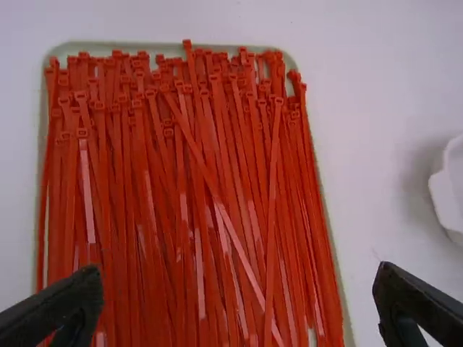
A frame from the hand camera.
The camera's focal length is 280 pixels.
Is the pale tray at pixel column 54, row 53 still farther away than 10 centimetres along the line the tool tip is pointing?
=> Yes.
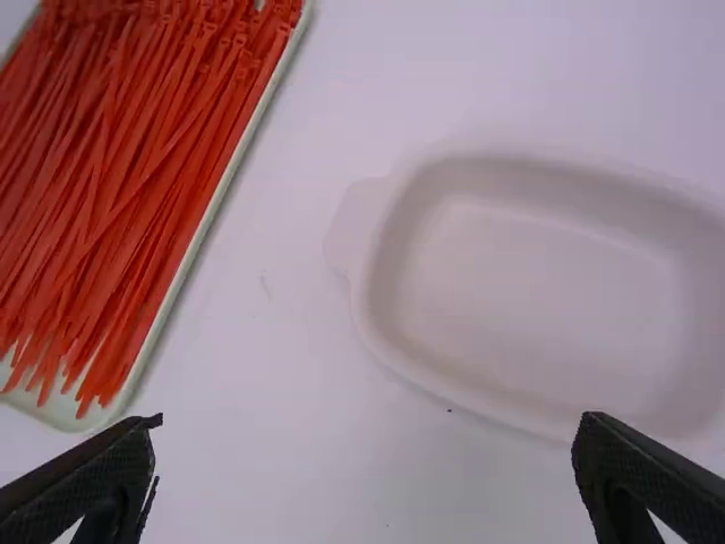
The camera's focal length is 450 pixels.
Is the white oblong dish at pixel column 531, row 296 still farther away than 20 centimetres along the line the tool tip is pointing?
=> No.
